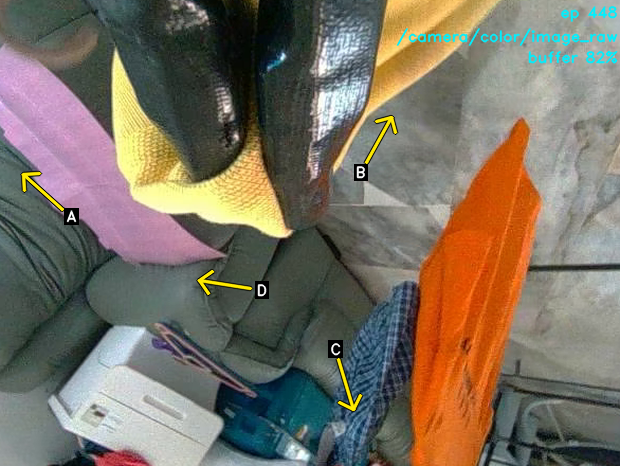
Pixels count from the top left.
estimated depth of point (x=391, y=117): 1.038 meters.
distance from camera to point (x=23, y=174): 1.126 meters.
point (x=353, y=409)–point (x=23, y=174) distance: 1.050 meters.
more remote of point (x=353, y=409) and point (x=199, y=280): Point (x=199, y=280).
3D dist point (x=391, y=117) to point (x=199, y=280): 0.623 meters.
